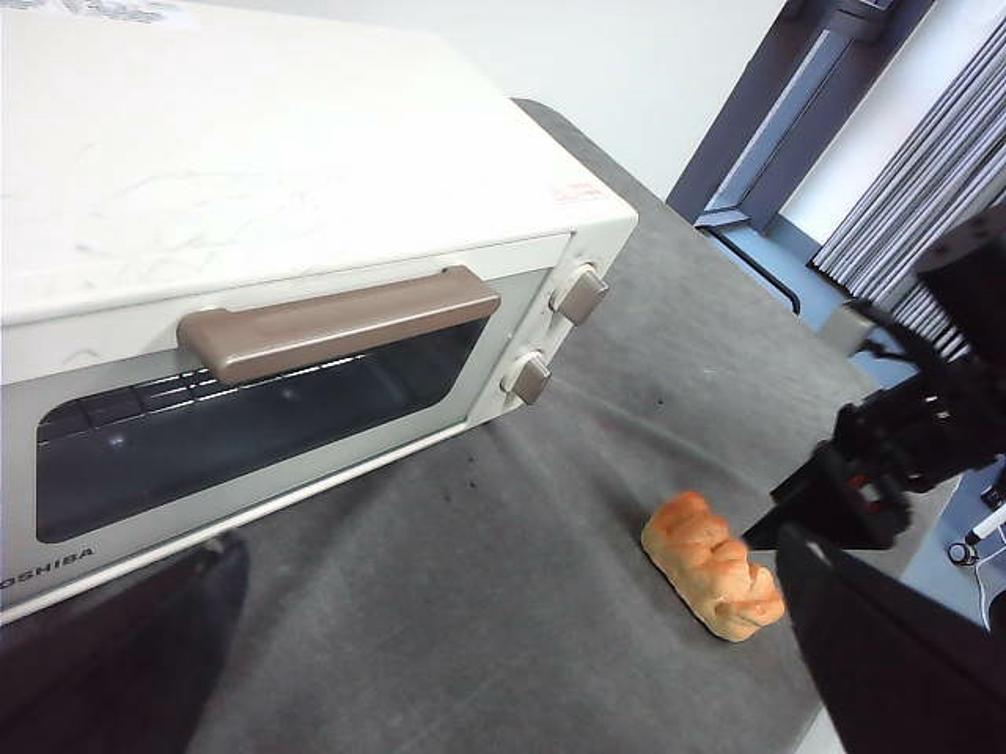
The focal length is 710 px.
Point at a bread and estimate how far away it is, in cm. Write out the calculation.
Pixel: (712, 566)
Opposite edges: (679, 598), (742, 542)
Span in pixels = √((742 − 679)² + (598 − 542)²) = 84 px
True span ≈ 5.9 cm
Depth = focal length × true span ÷ span in pixels = 710 × 5.9 ÷ 84 = 49.9 cm
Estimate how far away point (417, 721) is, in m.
0.366
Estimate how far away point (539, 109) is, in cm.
109.7
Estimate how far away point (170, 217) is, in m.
0.246
